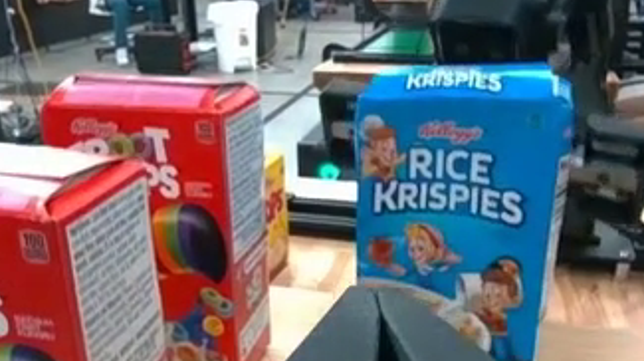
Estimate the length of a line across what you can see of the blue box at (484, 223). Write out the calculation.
Physical span ≈ 7.0 cm
Endpoints: (357, 223), (559, 223)
Apparent span = 559 - 357 = 202 px
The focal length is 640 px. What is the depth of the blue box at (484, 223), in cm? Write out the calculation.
Depth = focal length · physical span / apparent span = 640 · 7.0 / 202 = 22.2 cm
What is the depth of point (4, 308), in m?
0.151
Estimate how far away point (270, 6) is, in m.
5.165
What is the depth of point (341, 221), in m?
0.762
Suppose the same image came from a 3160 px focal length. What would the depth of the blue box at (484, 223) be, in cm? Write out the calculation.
Depth = focal length · physical span / apparent span = 3160 · 7.0 / 202 = 109.5 cm
